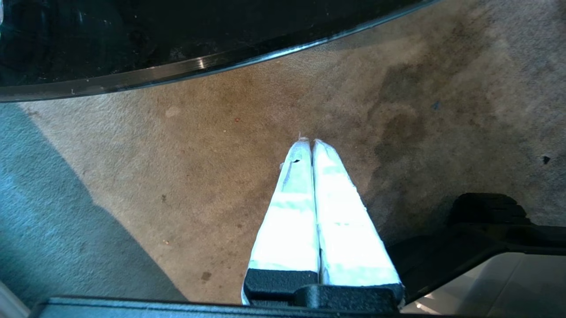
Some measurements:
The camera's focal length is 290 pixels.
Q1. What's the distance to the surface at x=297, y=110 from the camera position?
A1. About 53.4 centimeters.

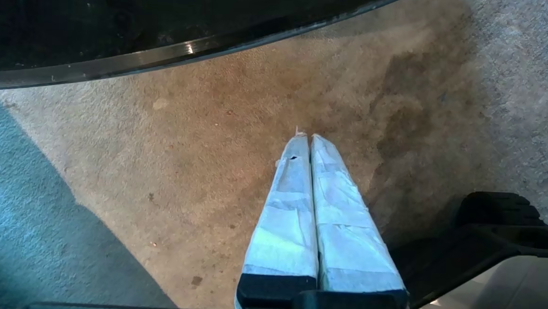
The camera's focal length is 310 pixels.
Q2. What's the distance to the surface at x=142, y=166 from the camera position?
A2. About 57.2 centimeters.

